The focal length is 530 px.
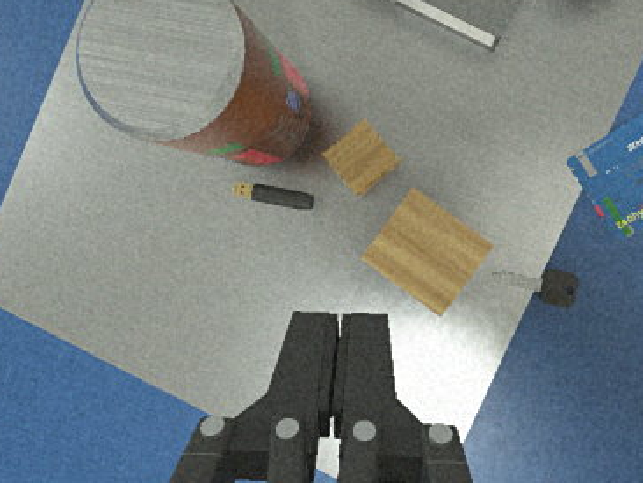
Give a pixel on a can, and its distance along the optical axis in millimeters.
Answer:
(188, 69), 191 millimeters

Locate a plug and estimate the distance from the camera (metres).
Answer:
(274,195), 0.301 metres

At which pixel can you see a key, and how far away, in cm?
(545, 285), 28.3 cm

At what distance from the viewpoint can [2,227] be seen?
0.35 metres

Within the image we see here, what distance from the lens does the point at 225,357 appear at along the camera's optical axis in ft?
1.07

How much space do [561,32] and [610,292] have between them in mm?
147

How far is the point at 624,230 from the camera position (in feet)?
0.90

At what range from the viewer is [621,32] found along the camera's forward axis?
0.27 metres

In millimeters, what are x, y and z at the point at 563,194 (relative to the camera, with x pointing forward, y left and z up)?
(282, -135, 26)

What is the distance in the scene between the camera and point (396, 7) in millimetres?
294

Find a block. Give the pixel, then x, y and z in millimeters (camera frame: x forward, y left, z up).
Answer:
(427, 252), at (245, -51, -5)

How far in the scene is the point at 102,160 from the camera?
0.33m

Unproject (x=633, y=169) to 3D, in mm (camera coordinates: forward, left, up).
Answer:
(273, -171, 39)

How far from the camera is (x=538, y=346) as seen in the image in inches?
11.43

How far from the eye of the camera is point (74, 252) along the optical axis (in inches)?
13.43
